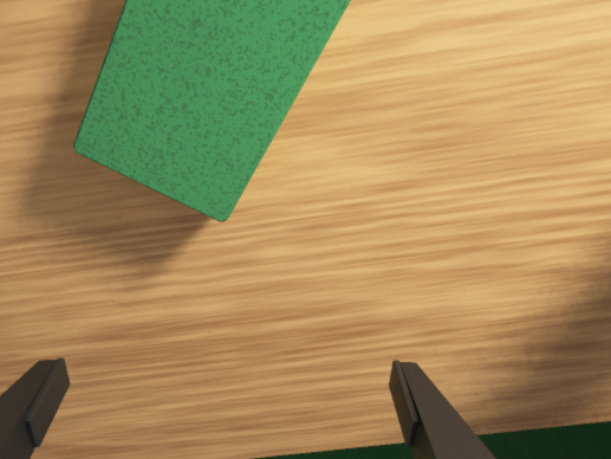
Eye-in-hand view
Find the depth of the surface at (x=63, y=169). (in cm) Leave out the unit.
23
Find the depth of the sponge @ (x=207, y=72). (in cm) Leave out the unit.
19
Find the depth of the surface at (x=453, y=114). (in cm) Leave out the unit.
22
